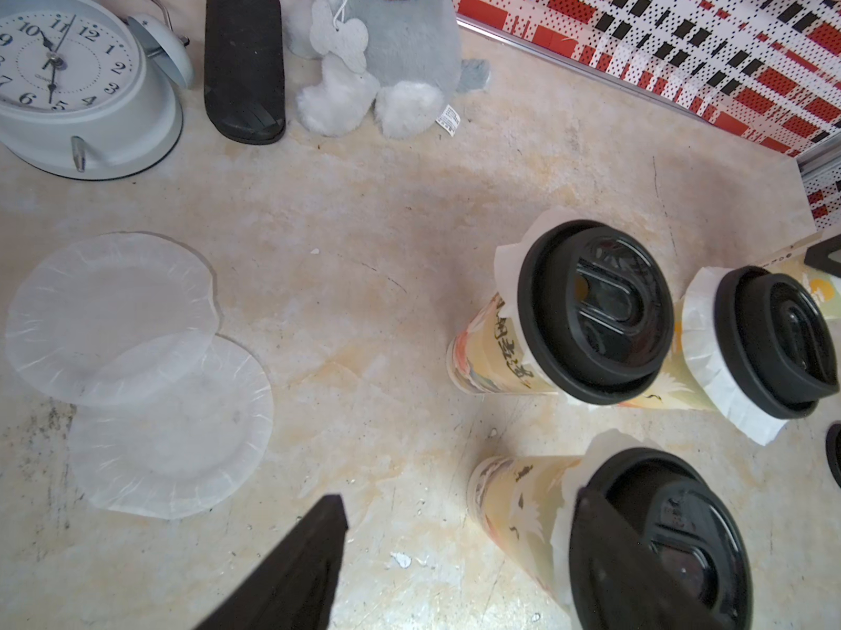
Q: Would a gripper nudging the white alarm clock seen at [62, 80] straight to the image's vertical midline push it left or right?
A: right
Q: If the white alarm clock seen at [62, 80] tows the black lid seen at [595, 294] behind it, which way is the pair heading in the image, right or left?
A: left
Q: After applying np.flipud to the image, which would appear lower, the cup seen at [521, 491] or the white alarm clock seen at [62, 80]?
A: the white alarm clock
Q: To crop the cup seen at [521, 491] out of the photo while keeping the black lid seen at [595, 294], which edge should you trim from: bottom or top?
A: bottom
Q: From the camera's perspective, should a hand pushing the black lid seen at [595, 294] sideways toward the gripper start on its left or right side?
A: right
